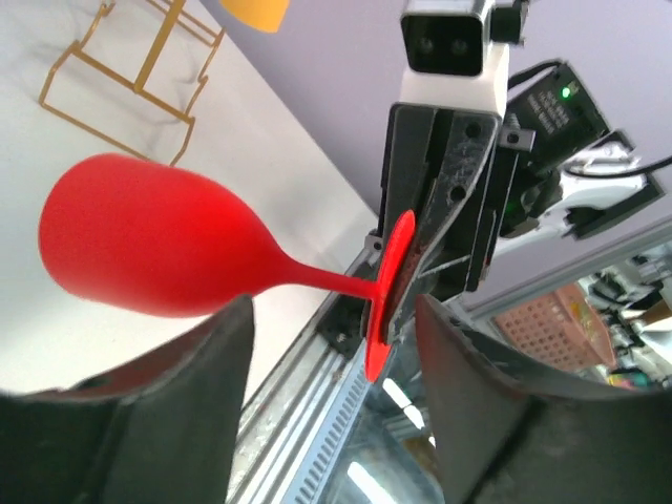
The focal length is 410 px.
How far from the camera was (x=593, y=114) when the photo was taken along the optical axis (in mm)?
249

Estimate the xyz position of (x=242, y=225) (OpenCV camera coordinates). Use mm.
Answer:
(-44, -12, 185)

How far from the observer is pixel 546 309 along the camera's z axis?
875 mm

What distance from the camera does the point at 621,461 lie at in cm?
4.5

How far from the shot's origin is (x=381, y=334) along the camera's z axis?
182 millimetres

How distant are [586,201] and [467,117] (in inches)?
12.07

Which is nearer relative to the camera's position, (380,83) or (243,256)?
(243,256)

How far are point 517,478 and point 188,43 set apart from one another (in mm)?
788

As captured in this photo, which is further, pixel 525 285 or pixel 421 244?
pixel 525 285

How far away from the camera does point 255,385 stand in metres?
0.467

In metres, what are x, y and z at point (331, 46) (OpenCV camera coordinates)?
(-0.015, -0.398, 0.784)

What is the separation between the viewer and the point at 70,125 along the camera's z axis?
1.511 ft

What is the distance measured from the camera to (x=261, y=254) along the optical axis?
0.611 feet

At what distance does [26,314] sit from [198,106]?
15.84 inches

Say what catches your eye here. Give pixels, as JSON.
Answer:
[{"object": "red wine glass", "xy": [147, 252]}]

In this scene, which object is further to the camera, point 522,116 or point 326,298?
point 326,298

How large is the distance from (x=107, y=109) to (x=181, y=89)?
0.465 ft

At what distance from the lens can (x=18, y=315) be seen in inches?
13.41
